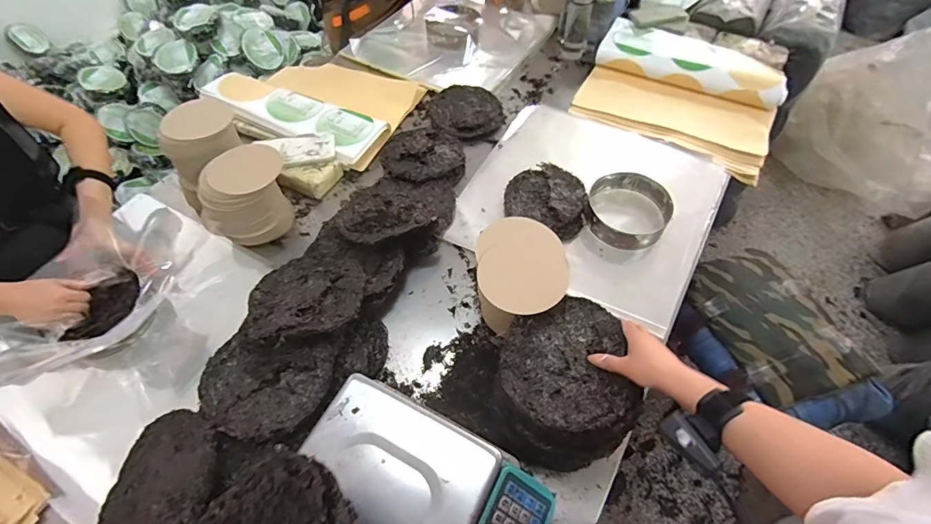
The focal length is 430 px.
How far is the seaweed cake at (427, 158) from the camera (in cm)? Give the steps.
Opposite edges: (379, 158), (464, 152)
Physical span ~ 20.5 cm
Span in pixels = sqrt((464 - 379)**2 + (158 - 152)**2) = 85 px
Distance = focal length * physical span / span in pixels = 430 * 20.5 / 85 = 103.7 cm
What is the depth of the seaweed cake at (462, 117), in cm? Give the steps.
Opposite edges: (428, 115), (505, 115)
Physical span ~ 20.9 cm
Span in pixels = 505 - 428 = 77 px
Distance = focal length * physical span / span in pixels = 430 * 20.9 / 77 = 116.7 cm
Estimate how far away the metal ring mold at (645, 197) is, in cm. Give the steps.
Opposite edges: (588, 210), (674, 210)
Physical span ~ 18.7 cm
Span in pixels = 674 - 588 = 86 px
Distance = focal length * physical span / span in pixels = 430 * 18.7 / 86 = 93.5 cm
